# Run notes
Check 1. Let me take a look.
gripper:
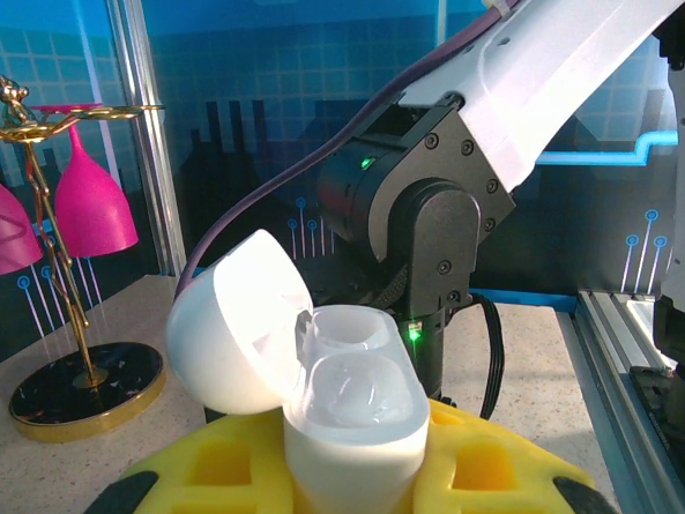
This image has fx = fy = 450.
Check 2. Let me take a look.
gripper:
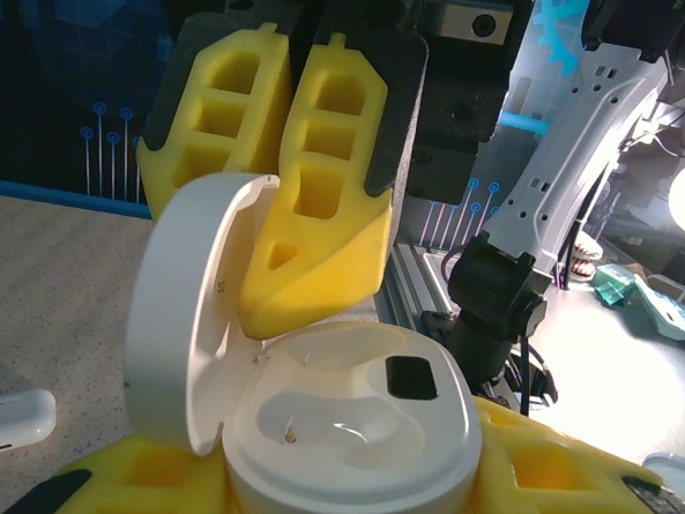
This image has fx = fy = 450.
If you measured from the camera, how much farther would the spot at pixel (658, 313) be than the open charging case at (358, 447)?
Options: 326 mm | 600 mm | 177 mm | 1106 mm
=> 600 mm
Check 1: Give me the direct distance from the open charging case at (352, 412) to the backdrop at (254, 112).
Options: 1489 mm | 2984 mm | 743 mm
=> 743 mm
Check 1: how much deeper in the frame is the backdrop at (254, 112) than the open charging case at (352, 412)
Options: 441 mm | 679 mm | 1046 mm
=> 679 mm
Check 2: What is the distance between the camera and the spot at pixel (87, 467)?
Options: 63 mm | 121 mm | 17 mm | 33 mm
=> 63 mm
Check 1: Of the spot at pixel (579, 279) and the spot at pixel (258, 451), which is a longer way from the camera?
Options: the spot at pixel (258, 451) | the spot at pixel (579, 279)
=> the spot at pixel (579, 279)
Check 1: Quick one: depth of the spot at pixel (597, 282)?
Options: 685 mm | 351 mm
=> 685 mm
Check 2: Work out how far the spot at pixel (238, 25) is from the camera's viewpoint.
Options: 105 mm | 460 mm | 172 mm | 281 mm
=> 105 mm
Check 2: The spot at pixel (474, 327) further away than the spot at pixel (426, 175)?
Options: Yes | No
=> Yes
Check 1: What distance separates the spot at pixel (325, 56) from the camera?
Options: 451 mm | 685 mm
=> 685 mm
